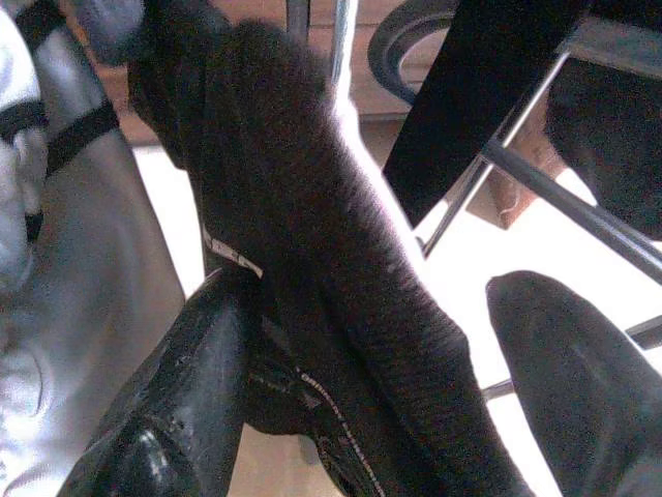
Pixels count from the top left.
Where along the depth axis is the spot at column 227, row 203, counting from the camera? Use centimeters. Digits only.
9.1
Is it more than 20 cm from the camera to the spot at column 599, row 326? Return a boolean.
False
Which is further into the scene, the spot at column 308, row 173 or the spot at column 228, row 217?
spot at column 228, row 217
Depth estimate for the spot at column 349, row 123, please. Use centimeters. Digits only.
6.7
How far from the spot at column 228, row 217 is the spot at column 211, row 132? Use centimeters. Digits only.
2.0
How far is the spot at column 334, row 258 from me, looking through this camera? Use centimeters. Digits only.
6.9
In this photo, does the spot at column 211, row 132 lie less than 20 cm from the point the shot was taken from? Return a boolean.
True
